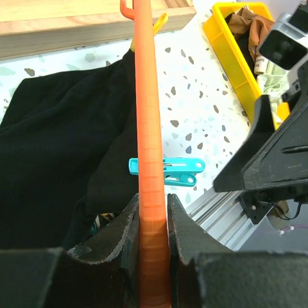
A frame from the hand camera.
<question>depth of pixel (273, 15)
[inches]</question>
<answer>Roughly 26.7 in from the viewpoint.</answer>
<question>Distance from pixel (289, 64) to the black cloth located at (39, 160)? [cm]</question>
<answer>That's roughly 29.0 cm.</answer>
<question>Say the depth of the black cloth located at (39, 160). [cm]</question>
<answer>Around 30.2 cm.</answer>
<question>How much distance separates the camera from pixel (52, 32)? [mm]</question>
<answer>It's about 341 mm away.</answer>
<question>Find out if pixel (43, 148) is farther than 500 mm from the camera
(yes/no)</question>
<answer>no</answer>
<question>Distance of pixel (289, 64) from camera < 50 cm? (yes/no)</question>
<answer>yes</answer>
